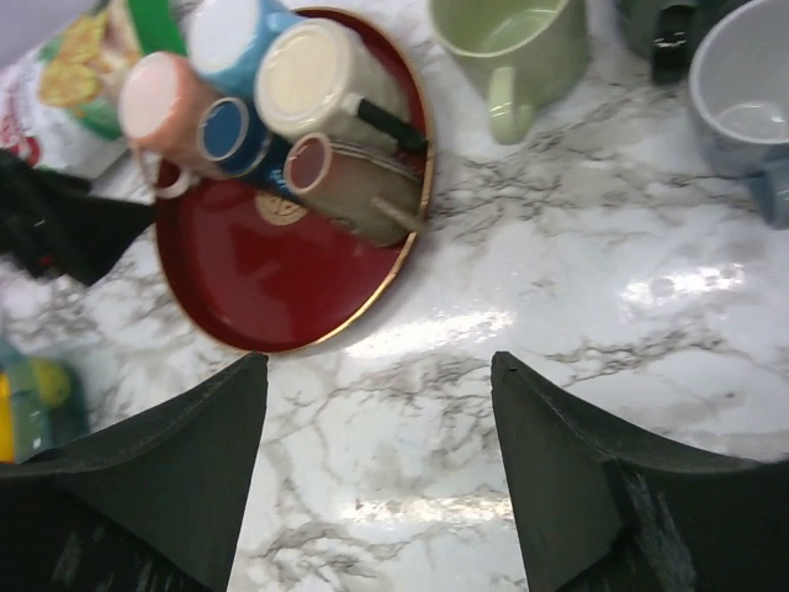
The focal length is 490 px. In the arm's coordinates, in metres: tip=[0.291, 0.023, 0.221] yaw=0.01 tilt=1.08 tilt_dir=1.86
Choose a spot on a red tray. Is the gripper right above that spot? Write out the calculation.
Red tray: pixel (266, 276)
Where the gripper would land: (528, 365)
Error right in the image ~ -0.227 m
Error up in the image ~ 0.081 m
Image right, in the arm's axes = (cos(yaw), sin(yaw)) = (cos(0.01), sin(0.01)) = (1.000, 0.010)
Image up, in the arm's axes = (-sin(yaw), cos(yaw)) = (-0.010, 1.000)
Move = error right * image right + error up * image up = -0.227 * (1.000, 0.010) + 0.081 * (-0.010, 1.000) = (-0.228, 0.079) m
New position = tip + move = (0.291, 0.023) + (-0.228, 0.079) = (0.063, 0.102) m
Length of the move = sqrt((-0.228)**2 + 0.079**2) = 0.241 m
Lined up (within 0.02 m)? 0.241 >= 0.02, so no
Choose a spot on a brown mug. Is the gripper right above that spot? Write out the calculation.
Brown mug: pixel (347, 181)
Where the gripper would land: (528, 365)
Error right in the image ~ -0.089 m
Error up in the image ~ 0.116 m
Image right, in the arm's axes = (cos(yaw), sin(yaw)) = (cos(0.01), sin(0.01)) = (1.000, 0.010)
Image up, in the arm's axes = (-sin(yaw), cos(yaw)) = (-0.010, 1.000)
Move = error right * image right + error up * image up = -0.089 * (1.000, 0.010) + 0.116 * (-0.010, 1.000) = (-0.090, 0.115) m
New position = tip + move = (0.291, 0.023) + (-0.090, 0.115) = (0.201, 0.138) m
Length of the move = sqrt((-0.090)**2 + 0.115**2) = 0.146 m
Lined up (within 0.02 m)? 0.146 >= 0.02, so no
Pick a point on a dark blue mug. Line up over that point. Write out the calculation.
Dark blue mug: pixel (234, 138)
Where the gripper would land: (528, 365)
Error right in the image ~ -0.186 m
Error up in the image ~ 0.168 m
Image right, in the arm's axes = (cos(yaw), sin(yaw)) = (cos(0.01), sin(0.01)) = (1.000, 0.010)
Image up, in the arm's axes = (-sin(yaw), cos(yaw)) = (-0.010, 1.000)
Move = error right * image right + error up * image up = -0.186 * (1.000, 0.010) + 0.168 * (-0.010, 1.000) = (-0.188, 0.166) m
New position = tip + move = (0.291, 0.023) + (-0.188, 0.166) = (0.103, 0.189) m
Length of the move = sqrt((-0.188)**2 + 0.166**2) = 0.251 m
Already lined up (within 0.02 m)? 0.251 >= 0.02, so no
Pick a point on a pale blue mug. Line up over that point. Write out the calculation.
Pale blue mug: pixel (231, 33)
Where the gripper would land: (528, 365)
Error right in the image ~ -0.183 m
Error up in the image ~ 0.244 m
Image right, in the arm's axes = (cos(yaw), sin(yaw)) = (cos(0.01), sin(0.01)) = (1.000, 0.010)
Image up, in the arm's axes = (-sin(yaw), cos(yaw)) = (-0.010, 1.000)
Move = error right * image right + error up * image up = -0.183 * (1.000, 0.010) + 0.244 * (-0.010, 1.000) = (-0.185, 0.242) m
New position = tip + move = (0.291, 0.023) + (-0.185, 0.242) = (0.106, 0.265) m
Length of the move = sqrt((-0.185)**2 + 0.242**2) = 0.305 m
Already lined up (within 0.02 m)? 0.305 >= 0.02, so no
